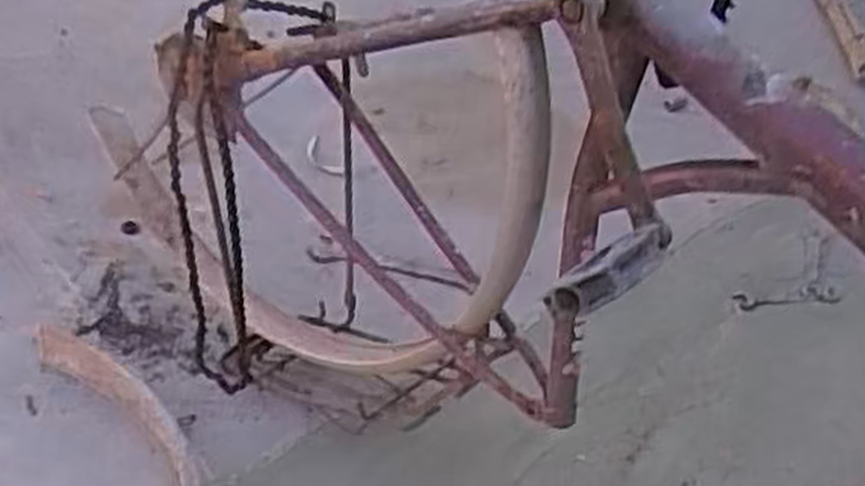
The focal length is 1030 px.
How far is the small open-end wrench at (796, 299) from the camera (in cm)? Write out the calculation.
Edges: (732, 303), (841, 297)
Actual size parallel to the image plane ≈ 14.4 cm
Size in pixels = √((841 − 732)² + (303 − 297)²) = 109 px
Distance = focal length × actual size / size in pixels = 1030 × 14.4 / 109 = 136.1 cm
